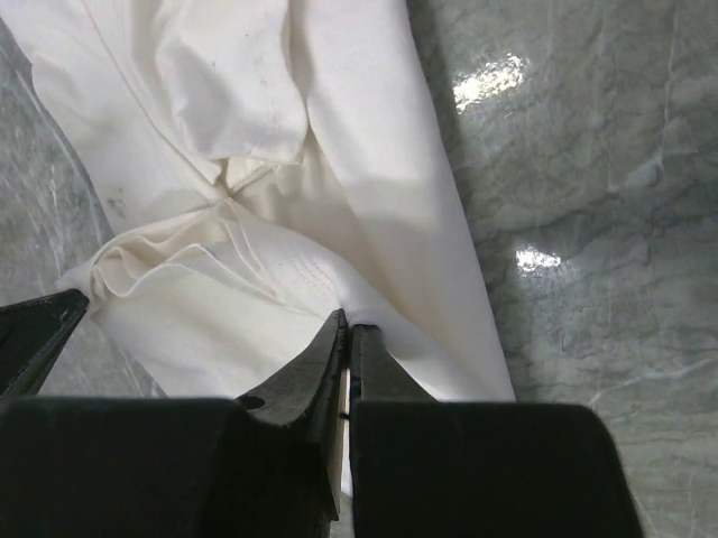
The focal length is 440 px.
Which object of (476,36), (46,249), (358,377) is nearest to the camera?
(358,377)

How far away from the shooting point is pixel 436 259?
0.564ft

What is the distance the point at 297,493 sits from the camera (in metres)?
0.058

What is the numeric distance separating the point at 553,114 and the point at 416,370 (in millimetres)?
97

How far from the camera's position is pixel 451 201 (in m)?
0.166

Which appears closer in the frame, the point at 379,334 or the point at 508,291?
the point at 379,334

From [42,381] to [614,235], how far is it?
319mm

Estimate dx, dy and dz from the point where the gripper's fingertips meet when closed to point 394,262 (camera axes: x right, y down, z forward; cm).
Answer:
(1.6, -2.0, 3.2)

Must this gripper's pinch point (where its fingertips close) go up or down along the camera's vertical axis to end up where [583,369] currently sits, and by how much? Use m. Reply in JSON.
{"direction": "down", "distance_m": 0.022}

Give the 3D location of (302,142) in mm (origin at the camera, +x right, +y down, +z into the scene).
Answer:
(-27, -51, 179)

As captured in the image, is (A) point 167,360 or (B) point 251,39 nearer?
(B) point 251,39

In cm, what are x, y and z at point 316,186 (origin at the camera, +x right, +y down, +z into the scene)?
(-2.3, -3.6, 19.5)

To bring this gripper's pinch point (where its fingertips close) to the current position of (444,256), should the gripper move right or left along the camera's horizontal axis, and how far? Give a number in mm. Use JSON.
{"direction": "right", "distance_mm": 35}

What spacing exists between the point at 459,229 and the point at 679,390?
0.098m

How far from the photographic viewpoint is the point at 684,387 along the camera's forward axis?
0.156 metres

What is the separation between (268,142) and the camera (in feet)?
0.597

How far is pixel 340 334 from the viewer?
120 mm

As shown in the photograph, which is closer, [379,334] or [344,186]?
[379,334]

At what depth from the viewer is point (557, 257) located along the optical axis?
0.529 feet

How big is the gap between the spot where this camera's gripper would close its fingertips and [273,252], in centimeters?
5.0

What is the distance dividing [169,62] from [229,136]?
5.4 cm

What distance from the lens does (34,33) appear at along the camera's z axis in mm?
250

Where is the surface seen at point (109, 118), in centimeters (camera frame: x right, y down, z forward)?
(-14.7, -8.5, 24.8)

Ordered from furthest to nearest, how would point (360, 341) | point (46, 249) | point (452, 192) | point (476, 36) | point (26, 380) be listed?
point (46, 249) → point (26, 380) → point (452, 192) → point (476, 36) → point (360, 341)

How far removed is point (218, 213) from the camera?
222 mm

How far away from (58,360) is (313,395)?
1.898 ft

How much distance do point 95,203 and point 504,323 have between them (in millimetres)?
299
